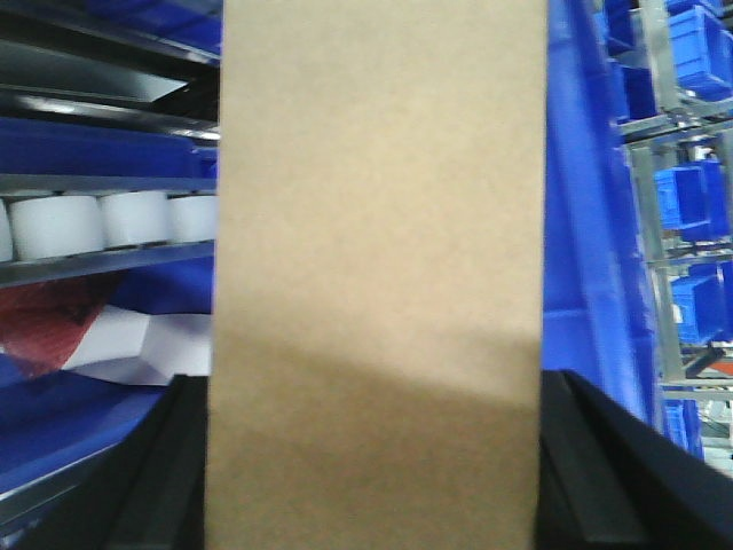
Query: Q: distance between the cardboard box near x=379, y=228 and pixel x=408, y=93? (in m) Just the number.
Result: 0.021
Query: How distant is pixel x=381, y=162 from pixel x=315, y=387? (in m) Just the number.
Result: 0.036
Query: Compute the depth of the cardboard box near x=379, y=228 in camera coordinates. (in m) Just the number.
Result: 0.087
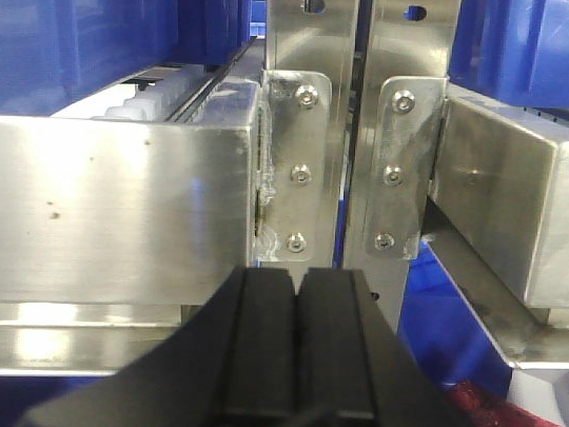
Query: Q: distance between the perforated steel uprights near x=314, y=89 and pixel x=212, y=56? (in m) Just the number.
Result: 0.417
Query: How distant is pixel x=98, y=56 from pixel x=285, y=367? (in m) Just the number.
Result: 0.319
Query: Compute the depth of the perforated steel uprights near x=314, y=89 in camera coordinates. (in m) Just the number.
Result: 0.284
